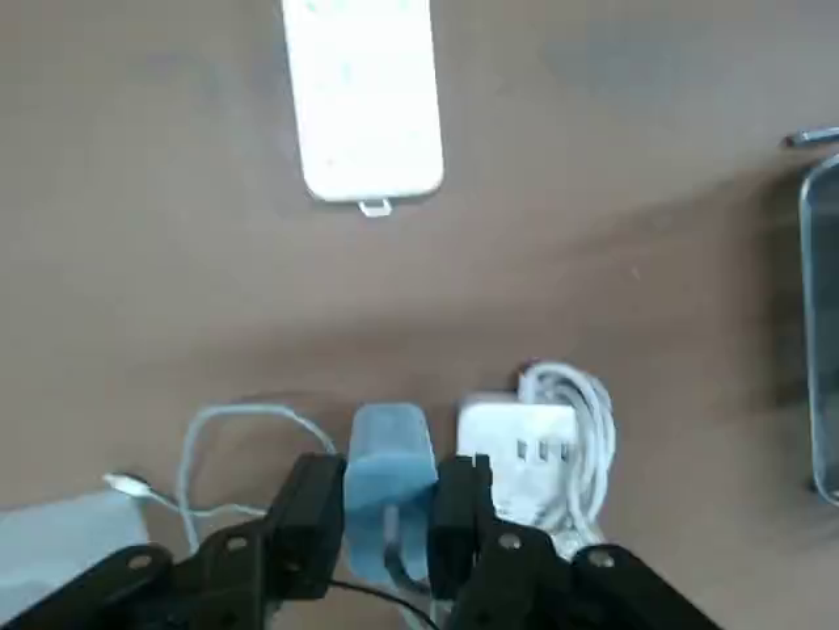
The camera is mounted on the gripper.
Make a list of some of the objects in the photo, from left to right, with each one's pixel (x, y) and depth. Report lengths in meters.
white charging cable: [134, 486]; 0.310 m
white remote control: [362, 72]; 0.284 m
white power adapter: [528, 446]; 0.320 m
white power strip: [549, 445]; 0.319 m
white charging cable: [570, 520]; 0.305 m

